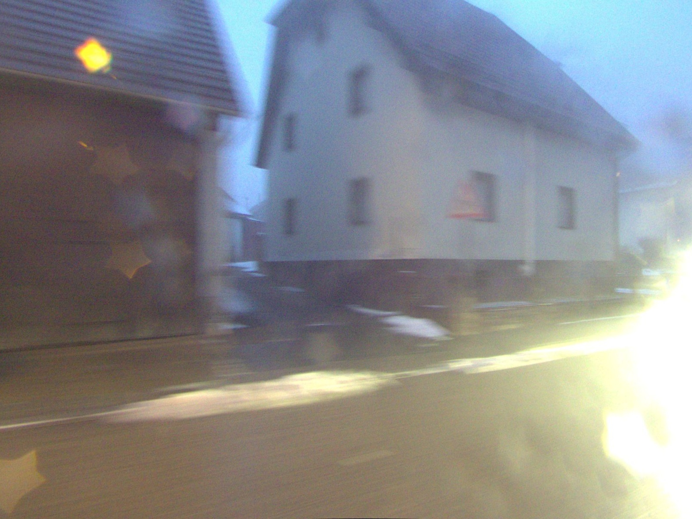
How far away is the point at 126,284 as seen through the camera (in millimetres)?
7269

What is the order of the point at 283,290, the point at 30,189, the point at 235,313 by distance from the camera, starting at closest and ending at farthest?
the point at 30,189 → the point at 235,313 → the point at 283,290

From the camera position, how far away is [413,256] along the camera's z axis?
31.9ft

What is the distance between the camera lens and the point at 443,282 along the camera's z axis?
27.5 feet

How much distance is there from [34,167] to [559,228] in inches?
498

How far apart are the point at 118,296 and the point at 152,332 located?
79 centimetres

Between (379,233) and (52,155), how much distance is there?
22.0 ft

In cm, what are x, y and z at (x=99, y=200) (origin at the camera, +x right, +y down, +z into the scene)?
(-394, -90, 706)

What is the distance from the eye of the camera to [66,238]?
6.90 meters

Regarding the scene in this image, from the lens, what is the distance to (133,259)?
734cm

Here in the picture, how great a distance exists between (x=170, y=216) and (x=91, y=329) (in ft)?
7.00

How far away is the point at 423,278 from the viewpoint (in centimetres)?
965

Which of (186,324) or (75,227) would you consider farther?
(186,324)

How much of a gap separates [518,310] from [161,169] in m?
7.69

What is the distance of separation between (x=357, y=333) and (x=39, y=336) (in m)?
4.98

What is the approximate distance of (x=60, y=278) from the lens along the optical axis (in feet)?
22.4

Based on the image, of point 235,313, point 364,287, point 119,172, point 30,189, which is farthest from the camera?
point 364,287

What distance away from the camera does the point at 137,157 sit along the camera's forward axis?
732 cm

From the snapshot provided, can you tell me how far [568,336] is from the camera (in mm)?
7862

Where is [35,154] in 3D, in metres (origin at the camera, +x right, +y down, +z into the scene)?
(-4.61, -1.50, 6.62)

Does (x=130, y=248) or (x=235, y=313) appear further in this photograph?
(x=235, y=313)

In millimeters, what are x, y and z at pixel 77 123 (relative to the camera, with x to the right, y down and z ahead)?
(-4183, -2039, 6919)

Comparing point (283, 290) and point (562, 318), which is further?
point (283, 290)
